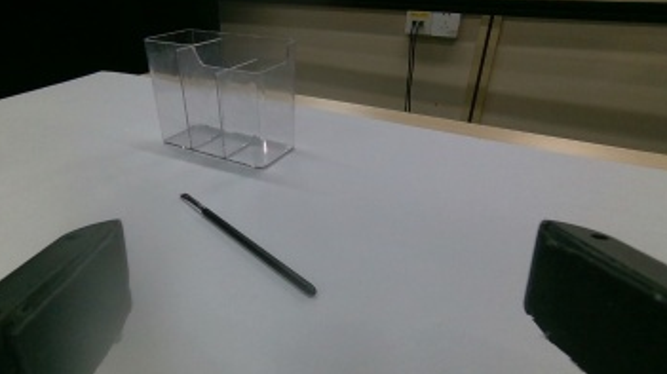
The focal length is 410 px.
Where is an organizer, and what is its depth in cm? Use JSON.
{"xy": [221, 73], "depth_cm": 33.3}
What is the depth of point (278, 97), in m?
0.35
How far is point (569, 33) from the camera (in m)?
1.21
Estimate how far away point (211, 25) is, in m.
1.39
